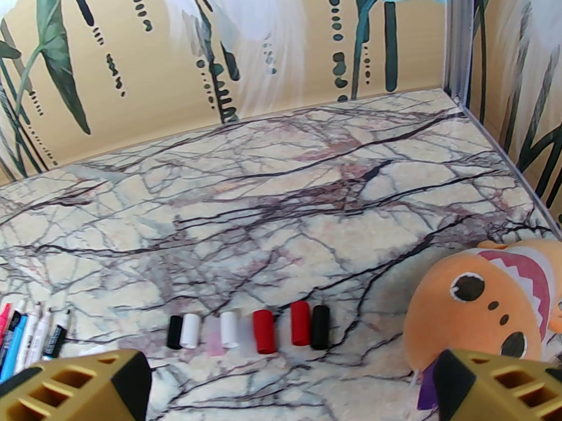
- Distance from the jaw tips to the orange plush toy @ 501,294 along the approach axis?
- approximately 6.7 centimetres
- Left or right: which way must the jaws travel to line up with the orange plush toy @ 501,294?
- right
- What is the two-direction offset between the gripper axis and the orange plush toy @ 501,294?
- 12.7 centimetres to the right; 6.0 centimetres down
